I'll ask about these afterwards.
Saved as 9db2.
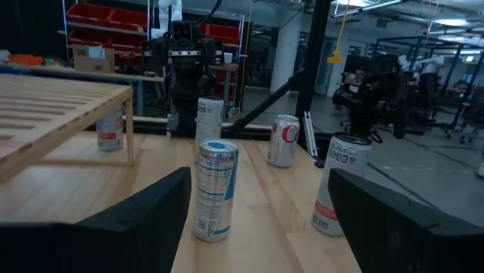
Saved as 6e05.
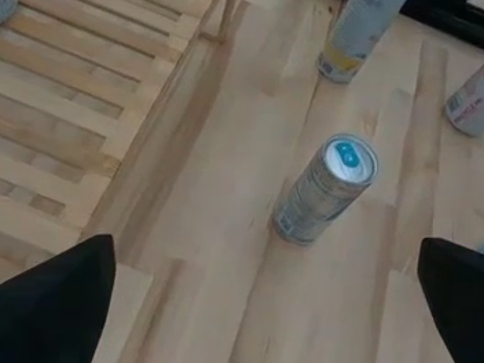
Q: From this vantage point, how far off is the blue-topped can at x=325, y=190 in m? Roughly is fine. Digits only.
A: 0.38
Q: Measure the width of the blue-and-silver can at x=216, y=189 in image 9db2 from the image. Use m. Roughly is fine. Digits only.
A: 0.05
